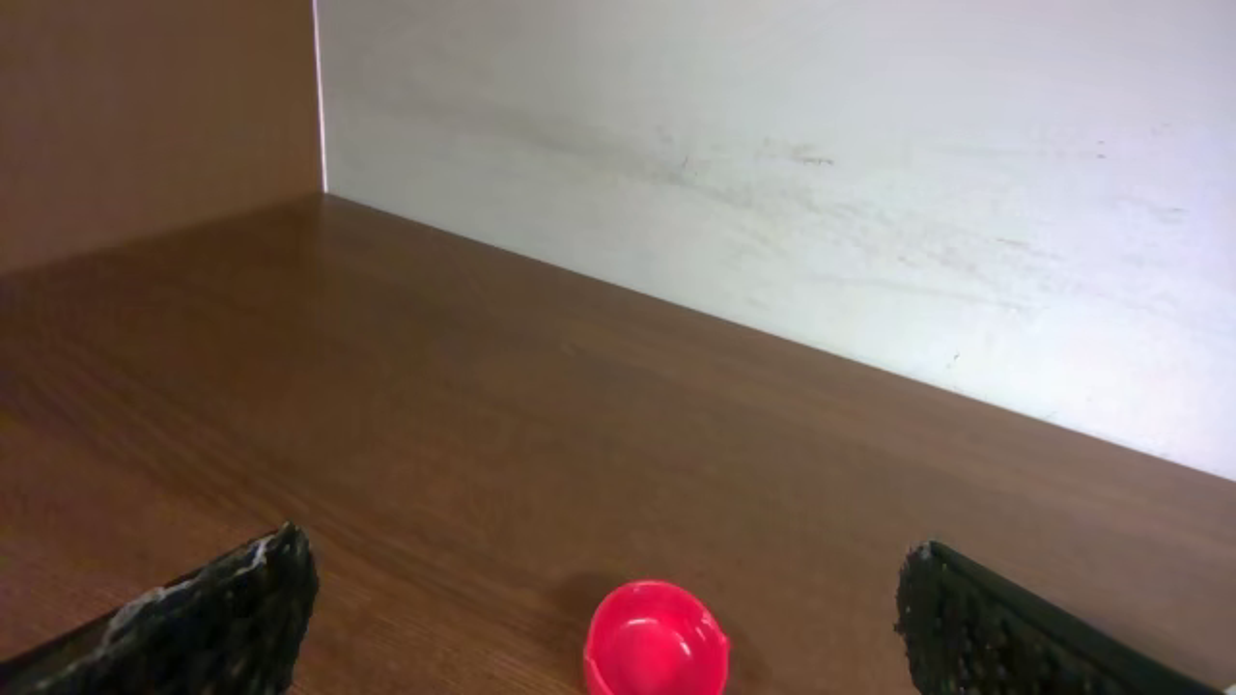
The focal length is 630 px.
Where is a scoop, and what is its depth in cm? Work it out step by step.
Pixel: (657, 643)
Endpoints: (588, 637), (727, 637)
Size in the image = 727 - 588 = 139 px
True size ≈ 5.9 cm
Depth = focal length × true size / size in the image = 630 × 5.9 / 139 = 26.7 cm
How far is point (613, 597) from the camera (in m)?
0.275
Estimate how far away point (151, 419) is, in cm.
35.0
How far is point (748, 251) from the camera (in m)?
0.603
